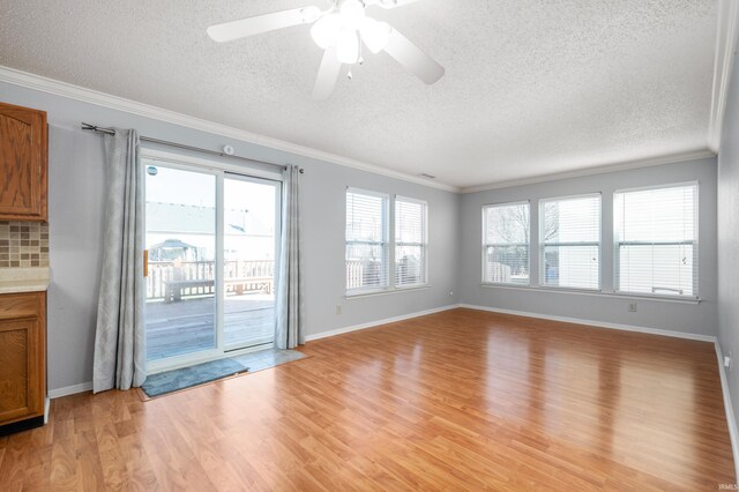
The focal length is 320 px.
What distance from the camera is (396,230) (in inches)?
236

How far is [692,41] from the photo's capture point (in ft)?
7.11

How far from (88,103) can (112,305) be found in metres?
1.87

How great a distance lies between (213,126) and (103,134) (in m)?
1.02

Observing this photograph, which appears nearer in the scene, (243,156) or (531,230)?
(243,156)

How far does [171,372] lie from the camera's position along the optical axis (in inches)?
131

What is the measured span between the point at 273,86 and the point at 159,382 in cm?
297

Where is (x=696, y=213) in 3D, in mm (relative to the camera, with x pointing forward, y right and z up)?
(4641, 4738, 476)

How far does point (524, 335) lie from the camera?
16.0ft

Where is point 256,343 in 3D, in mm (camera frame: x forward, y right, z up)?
(4148, -1457, -1262)

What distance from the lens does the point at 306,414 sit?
2535 mm

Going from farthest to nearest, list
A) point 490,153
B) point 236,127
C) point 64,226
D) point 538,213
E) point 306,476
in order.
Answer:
point 538,213 > point 490,153 > point 236,127 > point 64,226 > point 306,476

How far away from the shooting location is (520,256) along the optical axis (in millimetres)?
6457

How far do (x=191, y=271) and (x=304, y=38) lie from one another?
2732 millimetres

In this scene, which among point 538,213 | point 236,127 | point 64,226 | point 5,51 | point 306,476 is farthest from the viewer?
point 538,213

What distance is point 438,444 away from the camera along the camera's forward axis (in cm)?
215

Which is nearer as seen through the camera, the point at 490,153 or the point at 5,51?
the point at 5,51

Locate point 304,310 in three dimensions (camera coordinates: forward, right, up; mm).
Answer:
(4340, -883, -867)

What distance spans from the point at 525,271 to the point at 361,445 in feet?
17.5

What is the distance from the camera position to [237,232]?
13.2ft

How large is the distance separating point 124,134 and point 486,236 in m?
6.35

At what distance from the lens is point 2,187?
2303mm

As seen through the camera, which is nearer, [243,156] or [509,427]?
[509,427]
